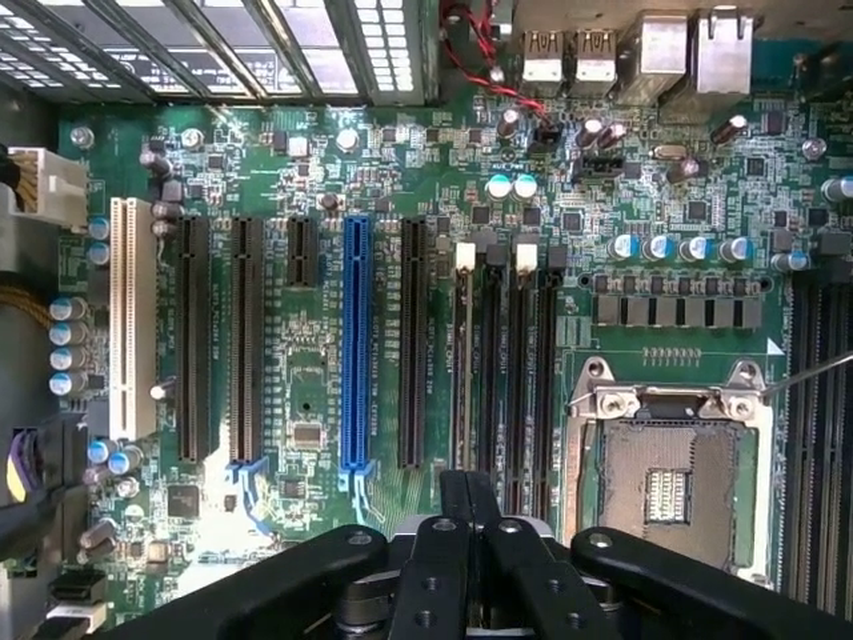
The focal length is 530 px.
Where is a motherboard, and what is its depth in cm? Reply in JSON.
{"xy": [348, 306], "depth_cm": 19.1}
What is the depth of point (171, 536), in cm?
20.0
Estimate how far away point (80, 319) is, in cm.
19.5
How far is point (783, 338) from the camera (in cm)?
19.2
